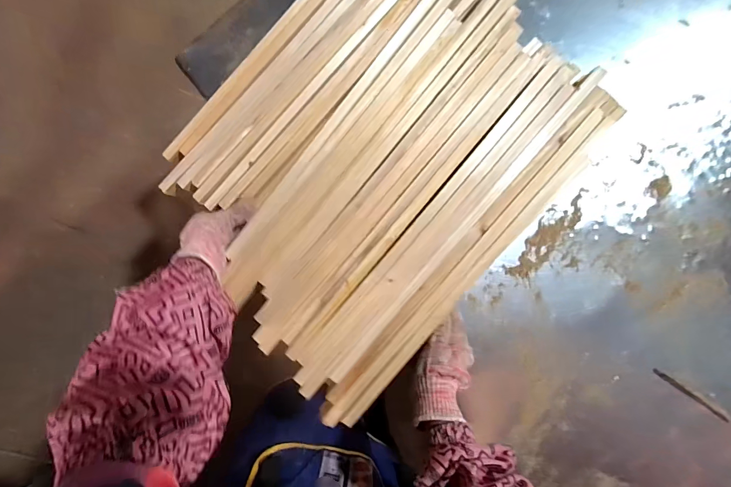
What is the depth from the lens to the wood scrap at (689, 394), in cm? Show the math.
Opposite edges: (654, 368), (730, 420)
Actual span across the view ≈ 12.3 cm
Apparent span = √((730 - 654)² + (420 - 368)²) = 92 px
Focal length ≈ 370 px
Depth = focal length × actual span / apparent span = 370 × 12.3 / 92 = 49.5 cm
